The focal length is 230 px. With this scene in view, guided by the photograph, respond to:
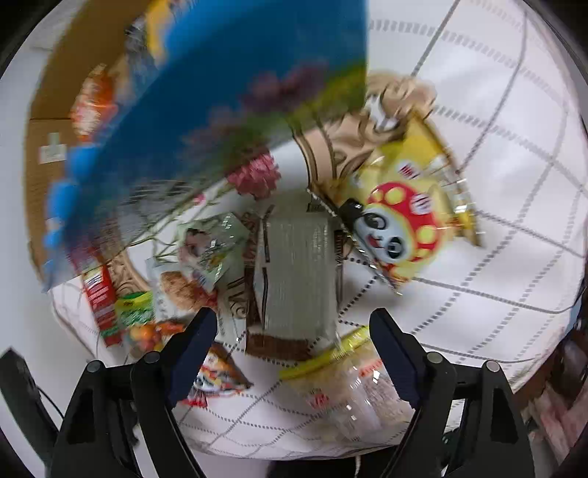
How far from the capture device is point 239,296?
19.0cm

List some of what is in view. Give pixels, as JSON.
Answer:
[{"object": "grey ribbed packet", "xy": [300, 272]}]

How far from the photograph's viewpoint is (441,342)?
14.5cm

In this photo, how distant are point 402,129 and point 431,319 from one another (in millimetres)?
139

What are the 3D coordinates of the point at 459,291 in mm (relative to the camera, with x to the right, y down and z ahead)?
(123, 32, 132)

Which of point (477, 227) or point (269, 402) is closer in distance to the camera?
point (477, 227)

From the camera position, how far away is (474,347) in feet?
0.438

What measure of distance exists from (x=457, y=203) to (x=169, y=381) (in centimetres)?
17.5

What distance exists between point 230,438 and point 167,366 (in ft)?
0.898

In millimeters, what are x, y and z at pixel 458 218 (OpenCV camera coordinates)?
(107, -19, 117)

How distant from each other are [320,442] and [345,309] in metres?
0.190

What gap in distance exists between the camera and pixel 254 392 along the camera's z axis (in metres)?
0.205

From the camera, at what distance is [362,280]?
158 mm

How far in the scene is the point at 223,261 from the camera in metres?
0.184

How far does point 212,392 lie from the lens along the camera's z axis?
0.216 metres

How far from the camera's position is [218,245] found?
0.591ft

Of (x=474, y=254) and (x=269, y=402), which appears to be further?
(x=269, y=402)
